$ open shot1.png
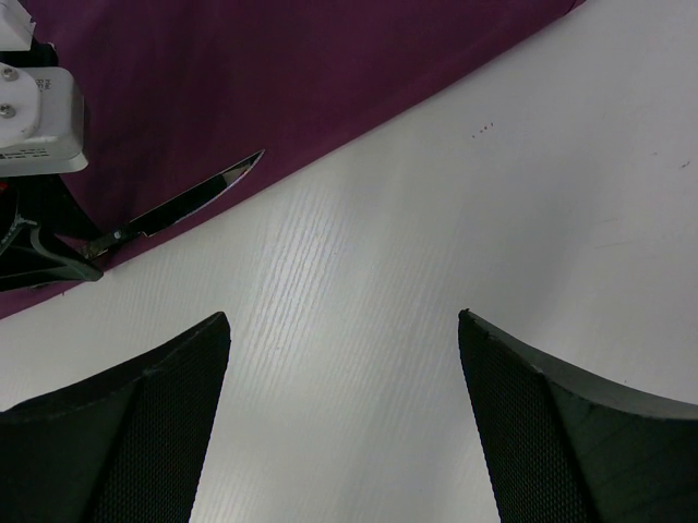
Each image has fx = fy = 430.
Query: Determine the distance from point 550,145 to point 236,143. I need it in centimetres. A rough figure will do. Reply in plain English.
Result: About 20 centimetres.
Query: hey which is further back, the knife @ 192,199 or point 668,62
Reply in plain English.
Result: That's the knife @ 192,199.
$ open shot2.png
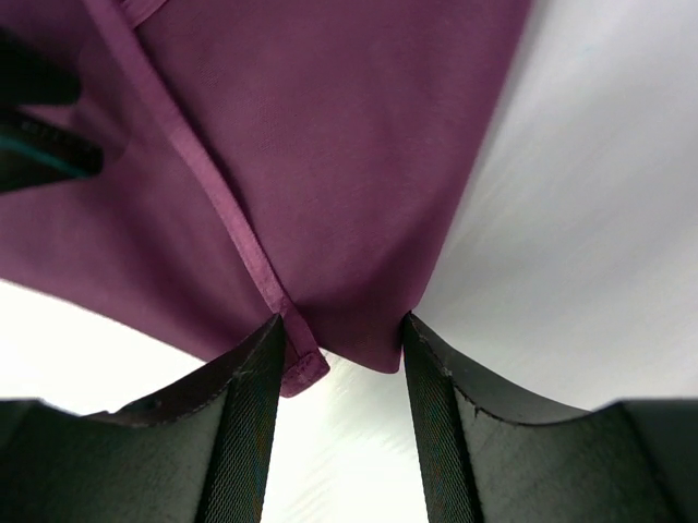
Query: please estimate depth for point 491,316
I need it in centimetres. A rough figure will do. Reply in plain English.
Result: Its depth is about 14 centimetres.
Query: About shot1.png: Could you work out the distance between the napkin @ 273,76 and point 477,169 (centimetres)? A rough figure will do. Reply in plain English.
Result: It comes to 15 centimetres.
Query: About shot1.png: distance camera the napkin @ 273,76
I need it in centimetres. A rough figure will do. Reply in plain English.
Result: About 29 centimetres.
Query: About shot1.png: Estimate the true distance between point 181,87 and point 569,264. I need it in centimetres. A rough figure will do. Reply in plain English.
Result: That's roughly 28 centimetres.
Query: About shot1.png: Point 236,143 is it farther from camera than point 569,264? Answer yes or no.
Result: yes
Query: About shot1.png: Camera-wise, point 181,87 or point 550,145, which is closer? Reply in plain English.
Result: I'd say point 550,145.
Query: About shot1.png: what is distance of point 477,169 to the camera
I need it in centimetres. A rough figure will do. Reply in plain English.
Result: Estimated at 25 centimetres.
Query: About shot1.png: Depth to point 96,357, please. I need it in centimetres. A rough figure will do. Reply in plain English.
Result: 34 centimetres.
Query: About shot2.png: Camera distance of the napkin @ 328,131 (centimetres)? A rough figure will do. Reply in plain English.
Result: Close to 13 centimetres.
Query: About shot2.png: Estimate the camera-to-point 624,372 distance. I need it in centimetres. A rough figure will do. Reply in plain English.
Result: Roughly 14 centimetres from the viewpoint.
